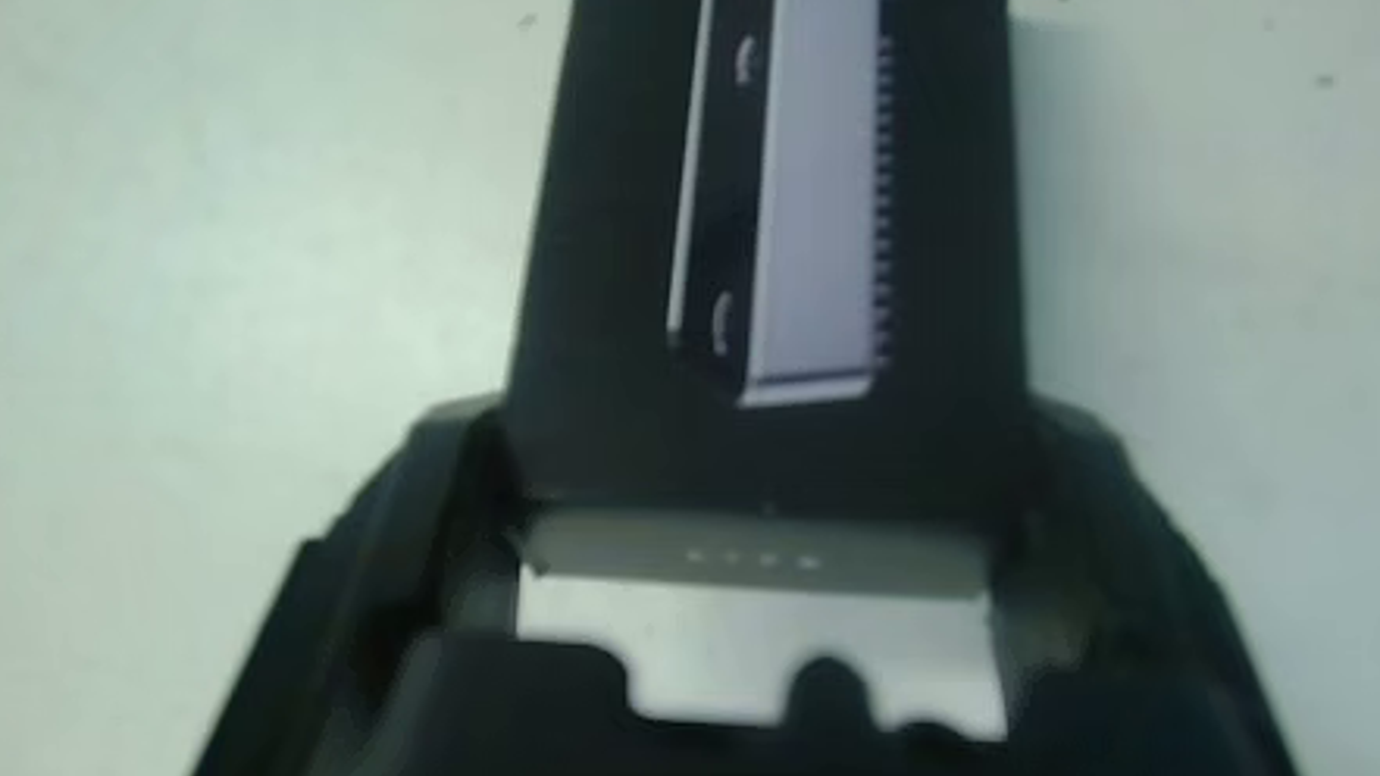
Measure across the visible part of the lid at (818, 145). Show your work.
Real size ≈ 5.2 cm
Edges: (551, 128), (1013, 159)
Size in pixels = √((1013 - 551)² + (159 - 128)²) = 463 px
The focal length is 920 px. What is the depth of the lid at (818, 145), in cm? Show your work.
Distance = focal length · real size / size in pixels = 920 · 5.2 / 463 = 10.3 cm
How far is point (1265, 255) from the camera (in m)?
0.167
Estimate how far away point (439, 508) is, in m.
0.082
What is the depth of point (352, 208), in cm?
17.5
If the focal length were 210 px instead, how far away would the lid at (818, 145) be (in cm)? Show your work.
Distance = focal length · real size / size in pixels = 210 · 5.2 / 463 = 2.4 cm
